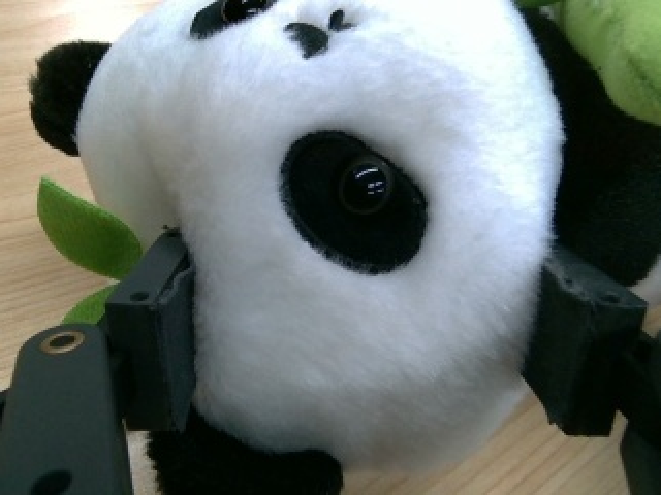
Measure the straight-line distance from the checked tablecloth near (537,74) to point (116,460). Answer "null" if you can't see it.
null
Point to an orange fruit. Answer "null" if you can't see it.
null
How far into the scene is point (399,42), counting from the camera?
3.4 in
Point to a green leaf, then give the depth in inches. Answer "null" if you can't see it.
(81,229), 4.1 in
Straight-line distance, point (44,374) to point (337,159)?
2.2 in
